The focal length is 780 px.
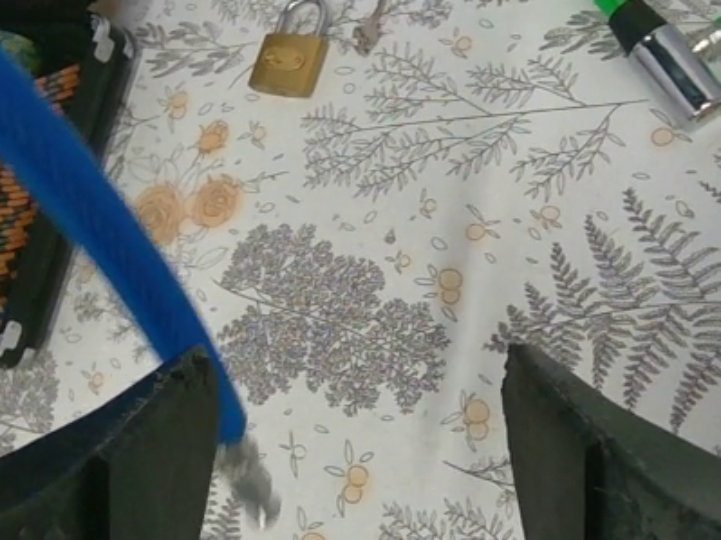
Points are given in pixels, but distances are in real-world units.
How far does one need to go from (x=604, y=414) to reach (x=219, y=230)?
1.074 feet

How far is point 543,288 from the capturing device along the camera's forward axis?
0.332m

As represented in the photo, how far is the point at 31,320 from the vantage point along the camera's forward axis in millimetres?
428

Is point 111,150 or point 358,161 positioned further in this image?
point 111,150

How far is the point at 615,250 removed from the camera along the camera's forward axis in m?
0.323

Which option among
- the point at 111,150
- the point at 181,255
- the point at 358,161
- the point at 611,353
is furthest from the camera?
the point at 111,150

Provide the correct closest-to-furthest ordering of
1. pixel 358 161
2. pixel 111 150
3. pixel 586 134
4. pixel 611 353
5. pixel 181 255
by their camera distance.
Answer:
pixel 611 353
pixel 586 134
pixel 358 161
pixel 181 255
pixel 111 150

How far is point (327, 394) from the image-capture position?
1.187 ft

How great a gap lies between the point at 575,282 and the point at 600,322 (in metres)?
0.020

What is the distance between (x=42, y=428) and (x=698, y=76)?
1.216 feet

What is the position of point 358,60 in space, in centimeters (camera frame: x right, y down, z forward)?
(-0.1, -10.8, 40.3)

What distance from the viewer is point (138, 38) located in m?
0.478

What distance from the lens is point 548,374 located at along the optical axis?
12.3 cm

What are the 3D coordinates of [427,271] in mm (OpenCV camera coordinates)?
(31, 1, 357)

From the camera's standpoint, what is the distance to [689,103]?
307 millimetres

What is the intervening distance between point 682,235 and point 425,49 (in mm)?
155

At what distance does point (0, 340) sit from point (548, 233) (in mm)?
287

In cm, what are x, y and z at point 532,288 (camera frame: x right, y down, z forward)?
(7.3, 0.8, 33.4)

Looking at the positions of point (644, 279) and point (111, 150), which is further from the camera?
point (111, 150)

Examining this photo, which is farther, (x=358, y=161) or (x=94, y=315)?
(x=94, y=315)

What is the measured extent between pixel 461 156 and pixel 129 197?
19.8 centimetres

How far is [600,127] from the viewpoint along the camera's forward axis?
1.113ft

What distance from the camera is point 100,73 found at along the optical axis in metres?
0.445
